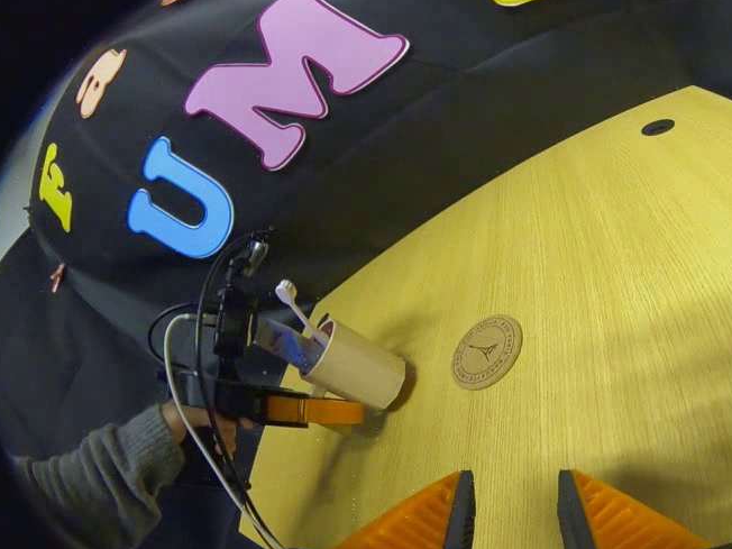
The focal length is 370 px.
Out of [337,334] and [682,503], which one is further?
[337,334]

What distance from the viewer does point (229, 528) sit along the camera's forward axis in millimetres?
943

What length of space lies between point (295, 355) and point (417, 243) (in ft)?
1.339

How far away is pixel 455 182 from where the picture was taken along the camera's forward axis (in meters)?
0.669

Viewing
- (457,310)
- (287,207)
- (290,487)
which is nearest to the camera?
(457,310)

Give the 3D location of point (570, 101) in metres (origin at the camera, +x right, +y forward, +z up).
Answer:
(0.306, 0.480, 0.352)

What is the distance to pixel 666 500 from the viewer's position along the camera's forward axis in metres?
0.102

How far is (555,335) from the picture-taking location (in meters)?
0.264

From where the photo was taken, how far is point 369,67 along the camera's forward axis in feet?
1.705

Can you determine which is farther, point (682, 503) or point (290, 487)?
point (290, 487)

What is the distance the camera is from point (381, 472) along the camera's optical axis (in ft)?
1.086

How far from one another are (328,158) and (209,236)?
0.385 meters

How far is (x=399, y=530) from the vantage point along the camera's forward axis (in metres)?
0.091

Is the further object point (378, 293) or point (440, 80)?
point (378, 293)

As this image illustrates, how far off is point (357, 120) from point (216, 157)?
12.31 inches

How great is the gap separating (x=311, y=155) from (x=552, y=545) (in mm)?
726

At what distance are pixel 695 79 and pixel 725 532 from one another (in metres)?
0.722

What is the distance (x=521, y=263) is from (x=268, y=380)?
1024 millimetres

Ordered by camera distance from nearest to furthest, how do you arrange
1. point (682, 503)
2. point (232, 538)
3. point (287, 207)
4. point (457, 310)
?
point (682, 503), point (457, 310), point (287, 207), point (232, 538)

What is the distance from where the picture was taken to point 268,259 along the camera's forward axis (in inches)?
35.74

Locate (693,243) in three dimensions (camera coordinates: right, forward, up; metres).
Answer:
(0.248, 0.196, 0.040)

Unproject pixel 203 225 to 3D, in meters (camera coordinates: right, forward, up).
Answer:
(-0.409, 0.821, 0.143)

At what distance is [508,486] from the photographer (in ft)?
0.650
